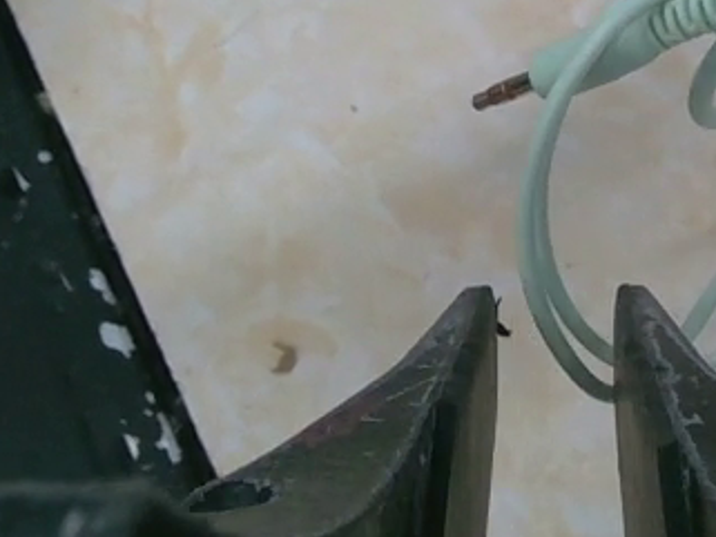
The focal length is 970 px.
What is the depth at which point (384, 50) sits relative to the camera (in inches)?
12.16

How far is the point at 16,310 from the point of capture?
289 millimetres

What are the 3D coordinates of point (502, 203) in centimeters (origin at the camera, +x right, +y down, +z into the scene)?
(4.3, -1.9, 28.2)

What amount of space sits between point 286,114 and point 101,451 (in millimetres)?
107

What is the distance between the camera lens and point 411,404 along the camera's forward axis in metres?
0.10

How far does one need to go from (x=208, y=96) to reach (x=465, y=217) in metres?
0.09

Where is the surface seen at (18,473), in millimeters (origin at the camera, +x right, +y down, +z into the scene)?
(-81, 50, 270)

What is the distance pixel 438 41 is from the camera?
1.007 ft

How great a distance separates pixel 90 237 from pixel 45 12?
0.278 feet

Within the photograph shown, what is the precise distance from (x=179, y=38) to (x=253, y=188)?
61 mm

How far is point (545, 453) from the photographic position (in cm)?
25.3

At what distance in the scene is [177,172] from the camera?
302 millimetres

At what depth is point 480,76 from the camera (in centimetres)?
30.0

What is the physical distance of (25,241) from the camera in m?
0.30

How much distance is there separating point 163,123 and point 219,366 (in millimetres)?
80

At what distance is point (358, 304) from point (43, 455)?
0.09 m

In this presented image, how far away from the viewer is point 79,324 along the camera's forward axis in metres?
0.29

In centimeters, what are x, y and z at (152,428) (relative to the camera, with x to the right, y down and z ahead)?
(-5.0, 4.0, 27.1)
